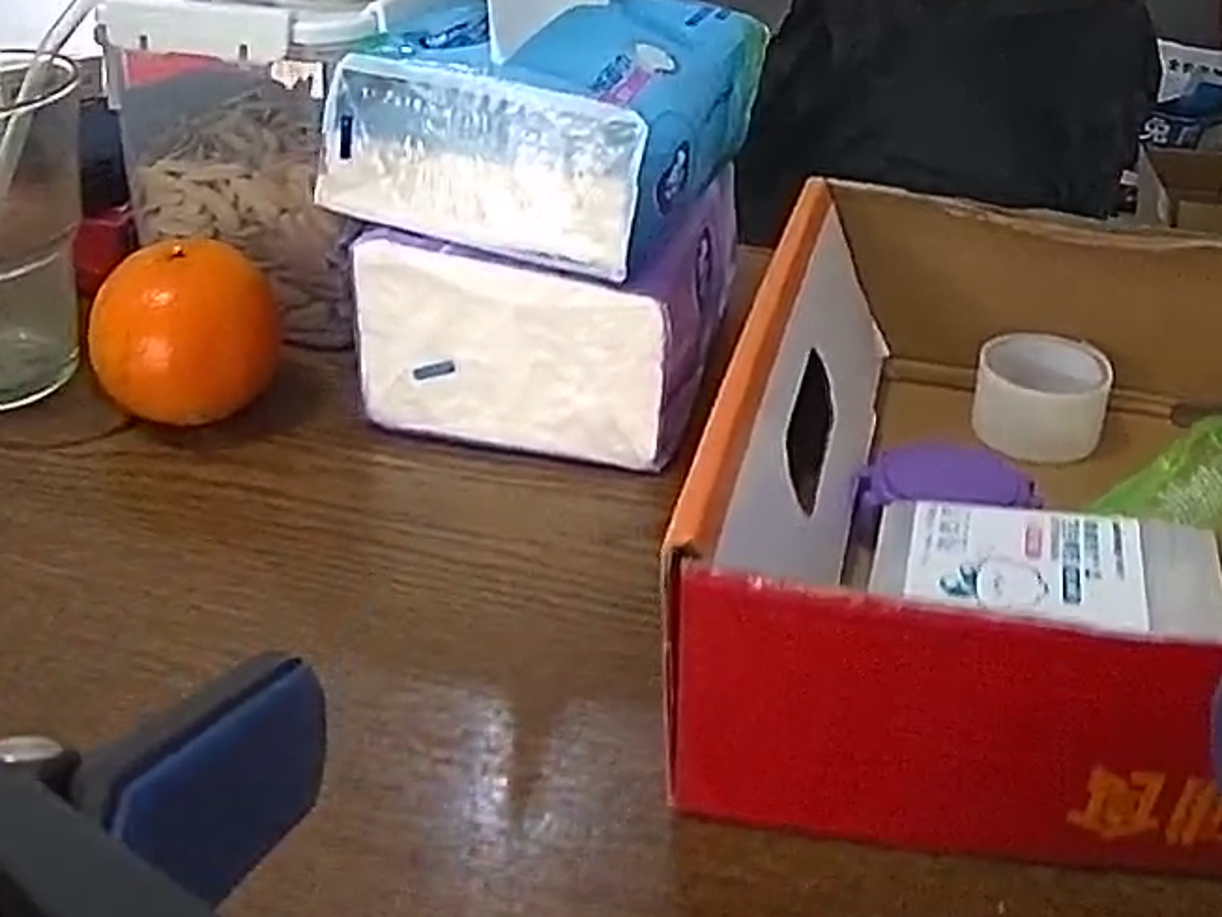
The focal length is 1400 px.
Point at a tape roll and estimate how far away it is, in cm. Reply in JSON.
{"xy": [1045, 393], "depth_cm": 43.6}
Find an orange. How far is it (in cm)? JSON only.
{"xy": [182, 334], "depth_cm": 40.5}
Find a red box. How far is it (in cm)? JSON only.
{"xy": [816, 706], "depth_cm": 27.3}
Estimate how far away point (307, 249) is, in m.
0.462
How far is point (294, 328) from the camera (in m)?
0.478
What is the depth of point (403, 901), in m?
0.266
